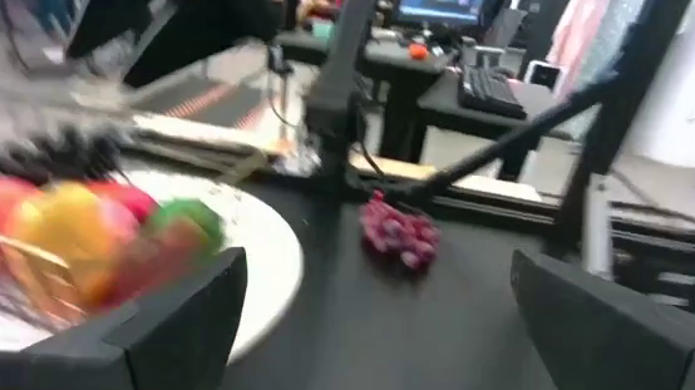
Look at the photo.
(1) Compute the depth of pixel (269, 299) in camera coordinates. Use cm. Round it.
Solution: 40 centimeters
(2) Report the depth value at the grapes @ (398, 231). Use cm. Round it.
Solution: 47 centimeters
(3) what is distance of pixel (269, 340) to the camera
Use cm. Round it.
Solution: 35 centimeters
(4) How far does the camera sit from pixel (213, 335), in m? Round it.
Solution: 0.08 meters
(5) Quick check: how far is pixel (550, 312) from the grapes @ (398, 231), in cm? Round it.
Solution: 38 centimeters
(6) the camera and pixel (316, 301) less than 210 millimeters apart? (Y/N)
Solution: N
